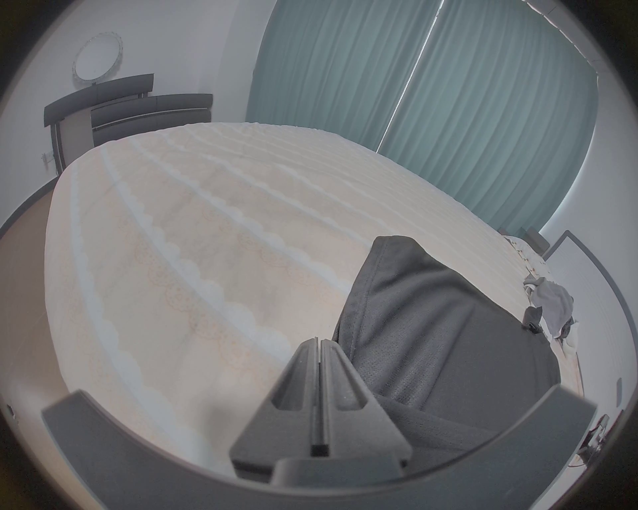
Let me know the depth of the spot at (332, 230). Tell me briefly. Relative to the camera, the spot at (332, 230) sits at a depth of 20.3 cm.
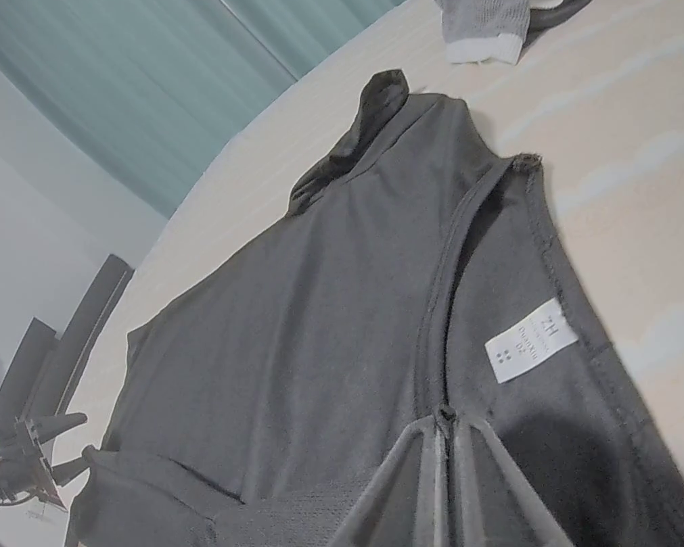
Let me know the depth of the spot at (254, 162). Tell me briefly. Relative to the camera, the spot at (254, 162) sits at a depth of 71.2 cm.
